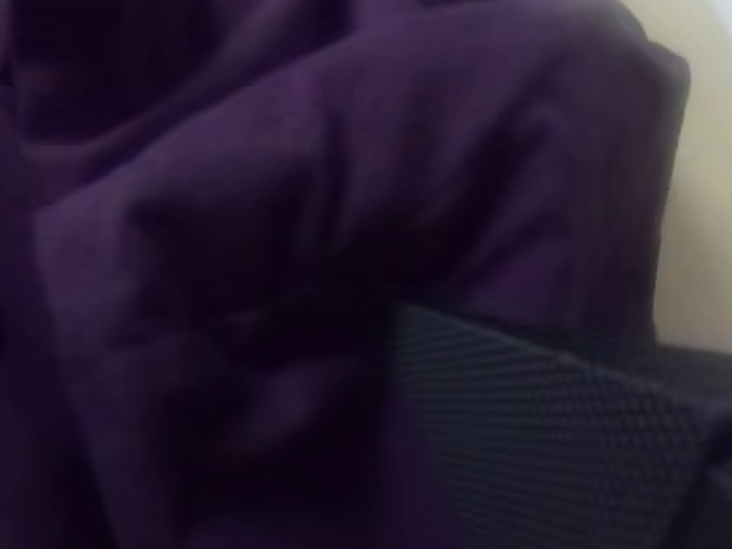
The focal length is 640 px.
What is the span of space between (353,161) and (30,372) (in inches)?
3.08

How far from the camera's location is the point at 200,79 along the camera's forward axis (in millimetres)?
138

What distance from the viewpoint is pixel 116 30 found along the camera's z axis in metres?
0.126

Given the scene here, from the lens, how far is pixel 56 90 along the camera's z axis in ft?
0.398

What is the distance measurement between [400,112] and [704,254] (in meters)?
0.218

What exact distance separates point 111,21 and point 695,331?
24.6 cm

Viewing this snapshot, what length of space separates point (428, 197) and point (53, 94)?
0.081 m

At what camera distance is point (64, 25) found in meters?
0.118

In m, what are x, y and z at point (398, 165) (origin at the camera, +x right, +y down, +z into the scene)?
(0.006, -0.019, 0.114)

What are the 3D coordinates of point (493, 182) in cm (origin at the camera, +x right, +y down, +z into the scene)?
(2.5, -1.7, 12.2)

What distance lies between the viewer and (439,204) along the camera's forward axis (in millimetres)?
117

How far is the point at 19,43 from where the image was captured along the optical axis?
115 mm

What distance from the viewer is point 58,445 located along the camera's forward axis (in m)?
0.118

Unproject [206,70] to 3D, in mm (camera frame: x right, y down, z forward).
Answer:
(-37, -48, 141)

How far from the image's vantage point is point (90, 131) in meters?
0.125

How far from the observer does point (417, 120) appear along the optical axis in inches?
4.52
